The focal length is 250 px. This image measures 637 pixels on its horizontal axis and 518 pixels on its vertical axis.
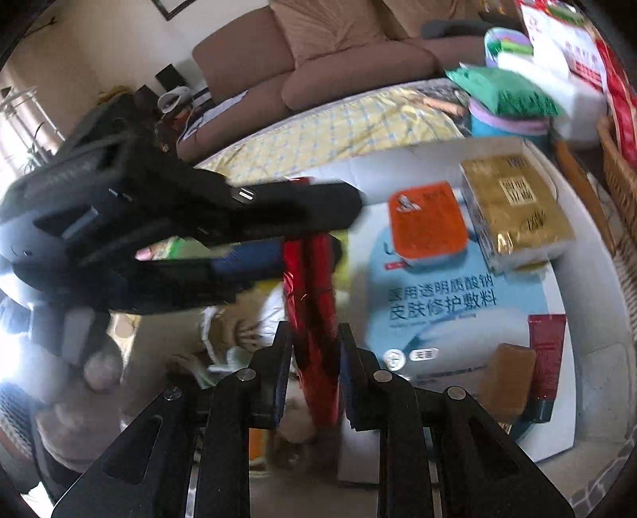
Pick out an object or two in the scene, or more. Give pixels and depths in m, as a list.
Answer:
- white box (438, 159): 0.134 m

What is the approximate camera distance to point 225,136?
2.960 feet

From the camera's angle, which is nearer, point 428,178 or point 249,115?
point 428,178

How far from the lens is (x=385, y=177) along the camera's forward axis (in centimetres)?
15.3

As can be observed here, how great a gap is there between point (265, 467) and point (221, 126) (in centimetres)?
110.8

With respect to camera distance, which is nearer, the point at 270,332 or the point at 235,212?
the point at 235,212

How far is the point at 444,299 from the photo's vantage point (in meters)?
0.114

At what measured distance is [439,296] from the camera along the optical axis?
116mm

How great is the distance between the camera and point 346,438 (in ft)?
0.327

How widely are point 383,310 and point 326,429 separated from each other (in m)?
0.071

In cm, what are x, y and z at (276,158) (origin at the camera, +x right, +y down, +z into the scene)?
(-5.9, -16.6, 36.0)

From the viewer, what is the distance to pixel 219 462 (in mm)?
40

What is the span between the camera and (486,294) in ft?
0.339

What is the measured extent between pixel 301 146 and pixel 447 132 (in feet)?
0.704

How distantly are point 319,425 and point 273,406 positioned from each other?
5.8 cm

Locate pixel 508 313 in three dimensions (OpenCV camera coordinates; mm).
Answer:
(98, 25, 93)

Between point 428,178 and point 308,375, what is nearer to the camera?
point 308,375

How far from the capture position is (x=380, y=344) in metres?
0.118
